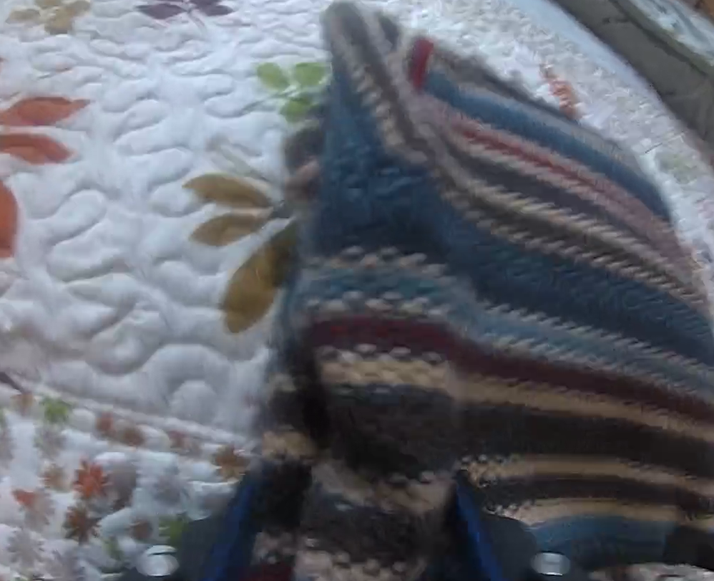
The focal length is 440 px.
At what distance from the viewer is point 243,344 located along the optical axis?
0.514 ft

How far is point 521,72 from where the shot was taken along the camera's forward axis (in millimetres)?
383

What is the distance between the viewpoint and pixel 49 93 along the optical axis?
160 mm

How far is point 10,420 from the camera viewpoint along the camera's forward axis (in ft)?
0.35

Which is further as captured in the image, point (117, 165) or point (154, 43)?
point (154, 43)

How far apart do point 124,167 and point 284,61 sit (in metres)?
0.12

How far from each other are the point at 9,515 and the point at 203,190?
0.475ft

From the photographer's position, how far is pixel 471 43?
1.196 feet

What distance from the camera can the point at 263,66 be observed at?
0.23 m

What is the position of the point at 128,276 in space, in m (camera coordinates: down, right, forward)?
(-0.008, -0.083, 0.145)

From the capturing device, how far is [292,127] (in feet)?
0.70

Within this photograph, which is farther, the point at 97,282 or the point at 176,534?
the point at 97,282

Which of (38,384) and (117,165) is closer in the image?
(38,384)

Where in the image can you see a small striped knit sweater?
(497,309)

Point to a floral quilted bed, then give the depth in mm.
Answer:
[32,238], 133 mm

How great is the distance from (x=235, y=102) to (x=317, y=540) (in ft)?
0.66

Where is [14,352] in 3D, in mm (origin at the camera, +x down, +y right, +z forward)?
(15, -117, 115)

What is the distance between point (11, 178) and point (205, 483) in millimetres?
148

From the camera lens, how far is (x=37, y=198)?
0.457ft

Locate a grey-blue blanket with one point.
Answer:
[676, 23]
